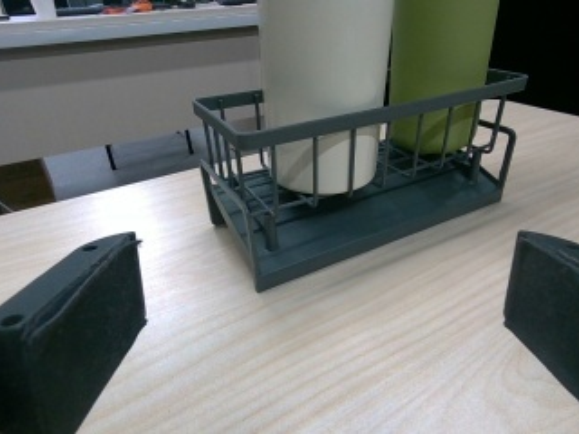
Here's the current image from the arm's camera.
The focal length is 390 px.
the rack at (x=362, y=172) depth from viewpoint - 10.0in
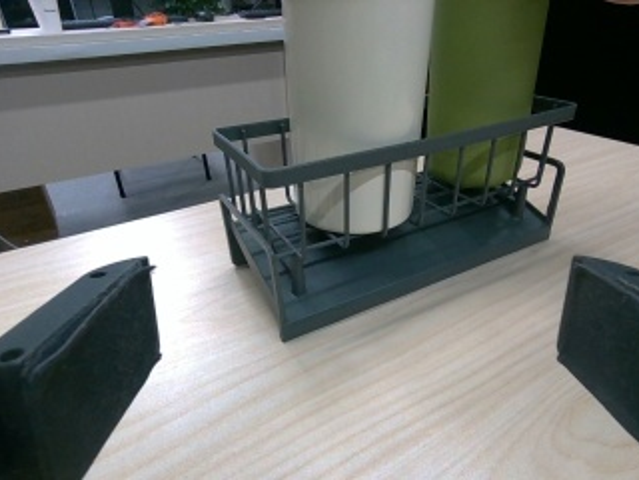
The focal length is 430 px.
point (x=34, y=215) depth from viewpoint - 66.2in
